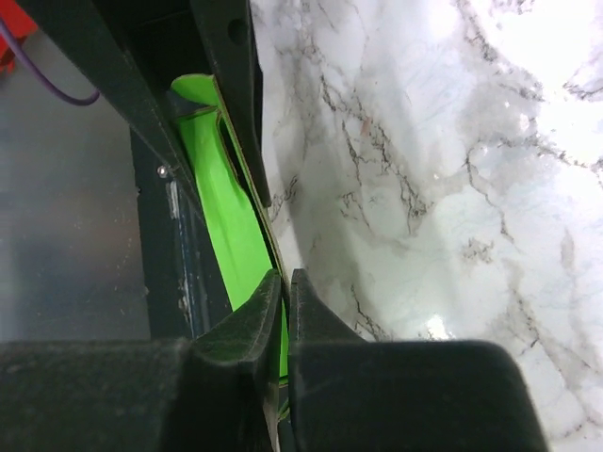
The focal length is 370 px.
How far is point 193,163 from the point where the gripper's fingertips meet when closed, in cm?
6.6

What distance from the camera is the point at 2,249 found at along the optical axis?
0.573 meters

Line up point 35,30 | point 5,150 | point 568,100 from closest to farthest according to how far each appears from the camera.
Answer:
point 568,100, point 35,30, point 5,150

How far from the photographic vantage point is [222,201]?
0.525 feet

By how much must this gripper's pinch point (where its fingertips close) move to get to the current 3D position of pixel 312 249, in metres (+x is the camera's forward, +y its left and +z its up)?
(0.117, -0.012, 0.005)

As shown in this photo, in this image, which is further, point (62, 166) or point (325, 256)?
point (62, 166)

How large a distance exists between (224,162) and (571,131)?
0.172 m

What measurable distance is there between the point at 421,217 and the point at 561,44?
0.370 ft

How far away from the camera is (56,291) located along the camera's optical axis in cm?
47.1

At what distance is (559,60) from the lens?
0.189m

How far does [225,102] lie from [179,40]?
0.042 metres

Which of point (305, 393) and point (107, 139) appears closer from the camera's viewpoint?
point (305, 393)

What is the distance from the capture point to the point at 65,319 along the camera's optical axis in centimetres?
45.4

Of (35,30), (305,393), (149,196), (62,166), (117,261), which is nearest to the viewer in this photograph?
(305,393)

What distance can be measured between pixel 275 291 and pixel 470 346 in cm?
8.6

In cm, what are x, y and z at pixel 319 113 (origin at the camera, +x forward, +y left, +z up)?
(26.7, -1.1, 8.3)

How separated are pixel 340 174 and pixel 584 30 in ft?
0.490

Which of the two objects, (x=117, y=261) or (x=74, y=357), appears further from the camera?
(x=117, y=261)

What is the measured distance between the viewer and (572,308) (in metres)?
0.181

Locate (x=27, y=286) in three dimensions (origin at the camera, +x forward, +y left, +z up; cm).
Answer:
(51.7, 39.1, -8.3)

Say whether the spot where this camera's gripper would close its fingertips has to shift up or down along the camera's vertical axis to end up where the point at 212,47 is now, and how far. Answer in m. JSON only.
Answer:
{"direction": "up", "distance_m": 0.088}

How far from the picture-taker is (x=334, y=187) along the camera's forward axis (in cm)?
25.8

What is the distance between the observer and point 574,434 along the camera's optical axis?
0.179 metres

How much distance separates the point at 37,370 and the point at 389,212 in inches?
8.60

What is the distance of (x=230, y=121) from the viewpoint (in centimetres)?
15.6

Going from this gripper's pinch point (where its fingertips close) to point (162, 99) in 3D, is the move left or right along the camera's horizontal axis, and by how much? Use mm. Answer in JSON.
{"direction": "left", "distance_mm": 54}

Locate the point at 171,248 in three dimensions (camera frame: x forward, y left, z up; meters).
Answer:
(0.346, 0.124, -0.019)
